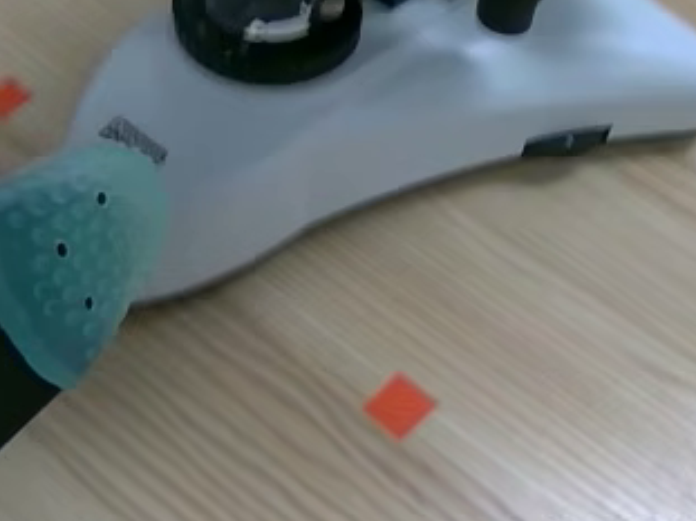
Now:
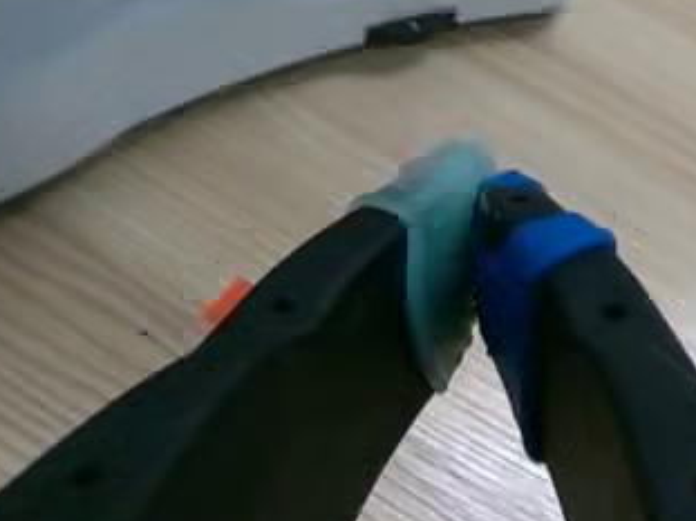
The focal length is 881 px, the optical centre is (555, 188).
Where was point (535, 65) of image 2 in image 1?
[681, 182]
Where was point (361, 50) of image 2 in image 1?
[519, 161]
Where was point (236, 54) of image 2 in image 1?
[410, 162]
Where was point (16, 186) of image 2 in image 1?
[212, 274]
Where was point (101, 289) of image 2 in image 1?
[276, 375]
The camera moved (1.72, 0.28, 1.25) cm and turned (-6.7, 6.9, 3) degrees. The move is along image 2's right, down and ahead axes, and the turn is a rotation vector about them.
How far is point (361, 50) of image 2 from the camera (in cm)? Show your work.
Match in image 1: (519, 161)
Lens distortion: small
With the camera's turn undone = (519, 161) rotated by (6.7, -6.9, -3) degrees = (407, 61)
Disparity in x = 407 - 361 = 46 px
Pixels from centre = 407 - 555 = -148 px
Depth = (focal length * move right - pixels from centre * move ahead) / disparity = (881 * 1.72 - (-148) * 1.25) / 46 = (1515.32 - (-185)) / 46 = 1700.32 / 46 = 37.0 cm
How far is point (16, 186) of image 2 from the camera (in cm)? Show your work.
Match in image 1: (212, 274)
Lens distortion: too large to triangulate
Depth by eye ~ 27.7 cm
